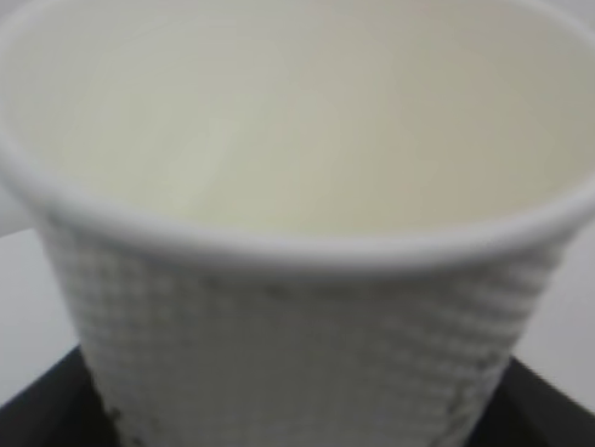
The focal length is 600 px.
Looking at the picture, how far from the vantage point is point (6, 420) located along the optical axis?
8.2 cm

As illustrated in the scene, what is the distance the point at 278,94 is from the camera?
120mm

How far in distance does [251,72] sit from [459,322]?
7.0 centimetres

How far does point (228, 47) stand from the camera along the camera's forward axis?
11.2cm

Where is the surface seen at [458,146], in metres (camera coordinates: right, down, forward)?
(0.029, -0.014, 0.109)

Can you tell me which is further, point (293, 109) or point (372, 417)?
point (293, 109)

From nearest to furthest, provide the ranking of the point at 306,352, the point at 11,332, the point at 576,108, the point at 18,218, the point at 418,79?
the point at 306,352 → the point at 576,108 → the point at 418,79 → the point at 11,332 → the point at 18,218

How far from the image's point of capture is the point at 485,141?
104 mm

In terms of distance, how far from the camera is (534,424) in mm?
83

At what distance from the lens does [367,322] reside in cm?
5.9

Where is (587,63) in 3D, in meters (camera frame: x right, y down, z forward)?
(0.041, -0.023, 0.086)

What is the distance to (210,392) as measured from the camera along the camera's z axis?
0.069 metres

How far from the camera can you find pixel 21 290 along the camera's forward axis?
1.064 ft

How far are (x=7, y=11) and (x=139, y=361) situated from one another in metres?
0.304

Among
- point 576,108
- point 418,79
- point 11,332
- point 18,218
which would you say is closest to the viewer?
point 576,108

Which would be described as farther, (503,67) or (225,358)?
(503,67)

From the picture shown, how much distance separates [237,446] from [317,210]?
67 mm

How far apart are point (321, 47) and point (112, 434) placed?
0.261ft

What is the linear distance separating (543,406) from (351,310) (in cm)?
4.6

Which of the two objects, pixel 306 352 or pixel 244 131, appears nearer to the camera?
pixel 306 352

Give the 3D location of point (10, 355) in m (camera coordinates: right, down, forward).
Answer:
(-0.139, 0.064, 0.287)

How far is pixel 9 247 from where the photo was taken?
35.4 cm
